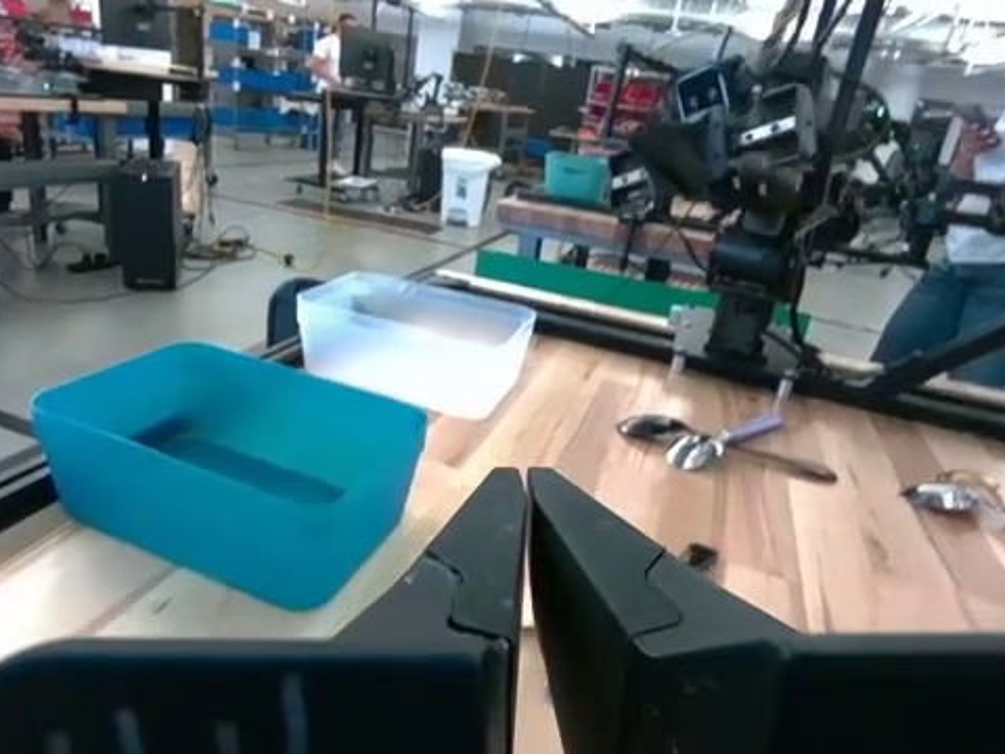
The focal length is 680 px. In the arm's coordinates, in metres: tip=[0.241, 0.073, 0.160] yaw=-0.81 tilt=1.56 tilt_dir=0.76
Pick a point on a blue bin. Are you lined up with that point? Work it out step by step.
Blue bin: at (216, 478)
Spot straight below the gripper: below the picture
Gap right in the picture ~ -0.113 m
Gap up in the picture ~ 0.179 m
Picture right, in the arm's axes = (cos(yaw), sin(yaw)) = (cos(-0.81), sin(-0.81)) = (0.689, -0.724)
Picture up, in the arm's axes = (-sin(yaw), cos(yaw)) = (0.724, 0.689)
Move = gap right * picture right + gap up * picture up = -0.113 * (0.689, -0.724) + 0.179 * (0.724, 0.689) = (0.052, 0.205) m
Target = tip + move = (0.241, 0.073) + (0.052, 0.205) = (0.293, 0.278) m
Distance to move = sqrt(0.052**2 + 0.205**2) = 0.211 m
Lined up (within 0.02 m)? 0.211 >= 0.02, so no
